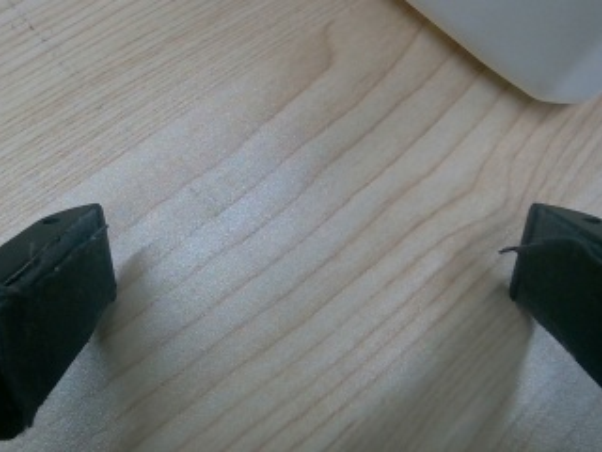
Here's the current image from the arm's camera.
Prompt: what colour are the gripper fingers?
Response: black or very dark grey

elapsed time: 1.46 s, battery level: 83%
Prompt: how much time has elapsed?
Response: the elapsed time is 1.46 s.

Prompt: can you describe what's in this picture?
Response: two dark gripper fingers reach in from the left and right over a light wood-grain surface, with part of a smooth whitish object at the top right.

Prompt: Is the spot @ (563, 46) nearer than 9 centimeters to the camera or not? (yes/no)
Response: no

Prompt: At what distance from the camera does the spot at (130, 221) appear?
Response: 11.7 centimeters

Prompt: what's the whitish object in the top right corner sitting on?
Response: it's sitting on a surface with a wood grain pattern.

